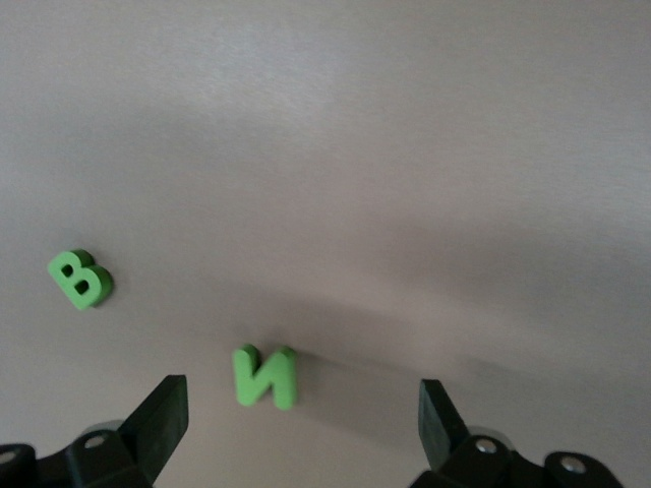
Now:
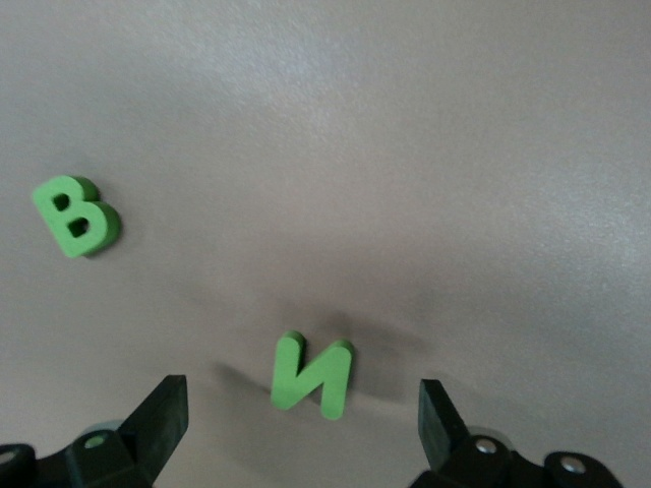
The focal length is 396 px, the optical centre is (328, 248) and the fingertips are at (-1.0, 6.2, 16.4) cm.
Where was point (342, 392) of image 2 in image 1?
[289, 387]
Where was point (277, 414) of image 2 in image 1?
[243, 409]
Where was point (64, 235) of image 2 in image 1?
[73, 293]
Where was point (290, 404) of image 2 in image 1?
[250, 401]
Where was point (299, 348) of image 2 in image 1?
[251, 357]
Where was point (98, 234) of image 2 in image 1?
[96, 290]
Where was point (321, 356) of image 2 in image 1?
[268, 361]
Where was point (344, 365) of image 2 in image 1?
[285, 367]
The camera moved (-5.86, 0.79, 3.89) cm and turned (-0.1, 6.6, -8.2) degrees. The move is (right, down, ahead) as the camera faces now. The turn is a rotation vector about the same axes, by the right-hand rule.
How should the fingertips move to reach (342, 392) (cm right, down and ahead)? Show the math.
Same point in image 1: (289, 387)
Lens distortion: small
Without the rotation = (289, 387) rotated by (0.1, -6.6, 8.2) degrees = (222, 379)
Disparity in x = 222 - 342 = -120 px
Pixels from centre = 222 - 328 = -106 px
Depth = (focal length * move right - pixels from centre * move ahead) / disparity = (396 * (-5.86) - (-106) * 3.89) / (-120) = (-2320.56 - (-412.34)) / (-120) = -1908.22 / (-120) = 15.9 cm
Right of the camera = (x - centre x) * depth / focal length = (342 - 328) * 15.9 / 396 = 0.6 cm
Down from the camera = (y - centre y) * depth / focal length = (392 - 248) * 15.9 / 396 = 5.8 cm
From the fingertips = (right, down, depth) - fingertips = (0.6, 5.8, 15.9) - (-1.0, 6.2, 16.4) = (1.6, -0.4, -0.5) cm
Would closing now pinch that exact spot? yes
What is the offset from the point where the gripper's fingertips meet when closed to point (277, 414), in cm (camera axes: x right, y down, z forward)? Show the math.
Same point in image 1: (243, 409)
Lens distortion: small
Without the rotation = (243, 409) rotated by (0.1, -6.6, 8.2) degrees = (171, 396)
Disparity in x = 171 - 277 = -106 px
Pixels from centre = 171 - 328 = -157 px
Depth = (focal length * move right - pixels from centre * move ahead) / disparity = (396 * (-5.86) - (-157) * 3.89) / (-106) = (-2320.56 - (-610.73)) / (-106) = -1709.83 / (-106) = 16.1 cm
Right of the camera = (x - centre x) * depth / focal length = (277 - 328) * 16.1 / 396 = -2.1 cm
Down from the camera = (y - centre y) * depth / focal length = (414 - 248) * 16.1 / 396 = 6.7 cm
From the fingertips = (right, down, depth) - fingertips = (-2.1, 6.7, 16.1) - (-1.0, 6.2, 16.4) = (-1.1, 0.5, -0.3) cm
Would closing now pinch that exact spot? yes
